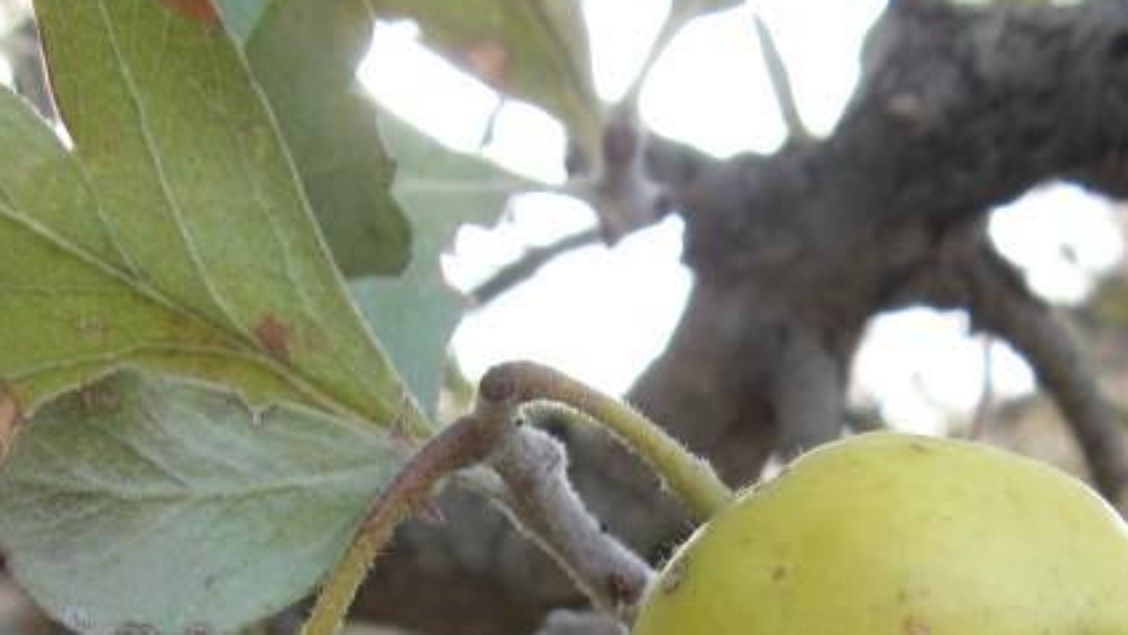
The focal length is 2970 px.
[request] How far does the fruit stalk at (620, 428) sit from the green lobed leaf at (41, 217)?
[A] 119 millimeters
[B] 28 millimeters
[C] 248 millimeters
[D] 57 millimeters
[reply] B
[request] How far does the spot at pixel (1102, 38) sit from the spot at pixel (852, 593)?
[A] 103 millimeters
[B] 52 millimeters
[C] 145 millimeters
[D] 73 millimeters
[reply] D
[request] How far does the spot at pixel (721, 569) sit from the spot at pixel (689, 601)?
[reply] 2 millimeters
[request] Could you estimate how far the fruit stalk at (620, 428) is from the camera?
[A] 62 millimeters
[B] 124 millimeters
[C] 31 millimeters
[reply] B
